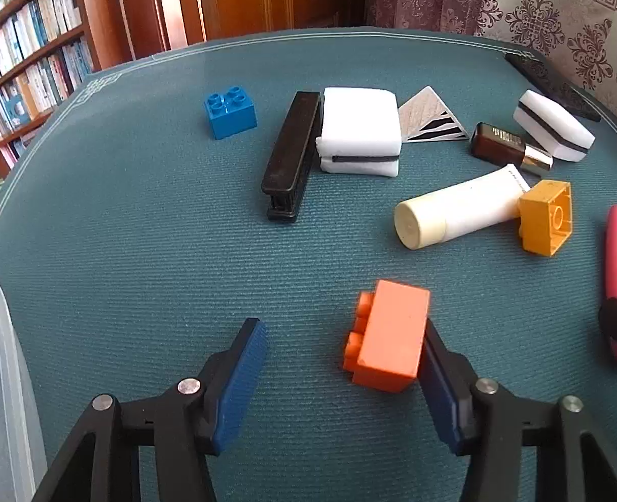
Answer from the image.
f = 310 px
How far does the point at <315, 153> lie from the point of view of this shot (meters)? 0.183 m.
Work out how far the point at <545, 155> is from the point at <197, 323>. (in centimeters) 23.0 cm.
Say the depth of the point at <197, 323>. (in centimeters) 12.9 cm.
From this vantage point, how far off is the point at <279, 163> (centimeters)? 14.6 cm.
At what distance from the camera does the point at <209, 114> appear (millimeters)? 190 mm.
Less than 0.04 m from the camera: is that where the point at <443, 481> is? No.
